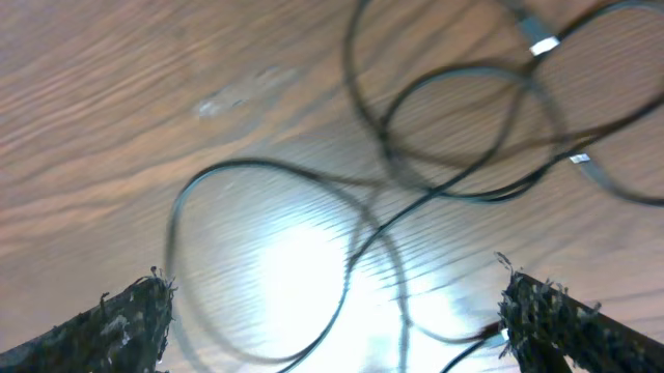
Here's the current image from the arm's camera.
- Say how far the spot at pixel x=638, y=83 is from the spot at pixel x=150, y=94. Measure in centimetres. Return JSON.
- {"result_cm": 35.6}
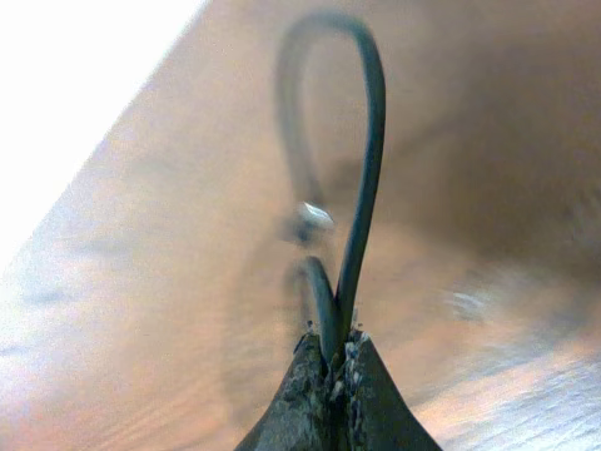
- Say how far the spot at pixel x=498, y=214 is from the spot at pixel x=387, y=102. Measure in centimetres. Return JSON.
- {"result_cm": 7.4}
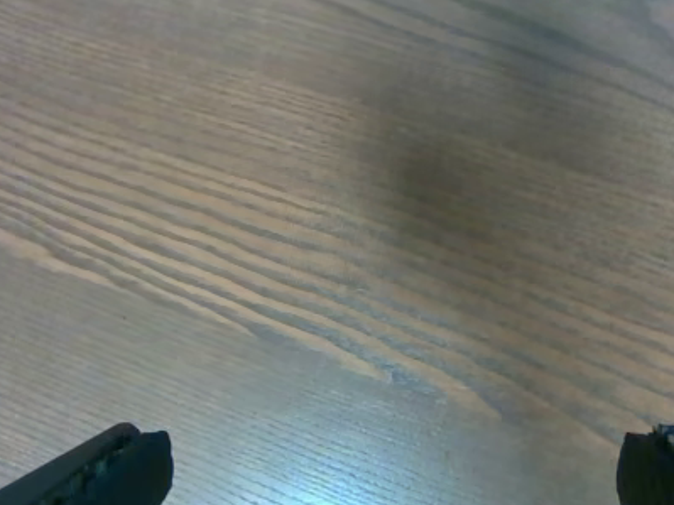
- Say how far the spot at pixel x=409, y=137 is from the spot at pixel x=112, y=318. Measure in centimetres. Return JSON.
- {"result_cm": 19.2}
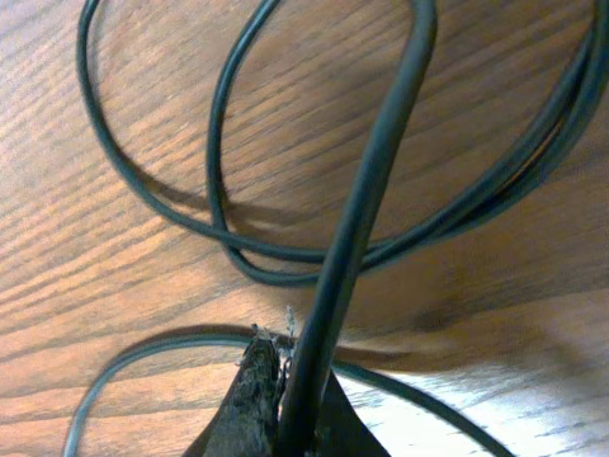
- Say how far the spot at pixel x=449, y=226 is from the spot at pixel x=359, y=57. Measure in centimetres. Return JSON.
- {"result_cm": 6.0}
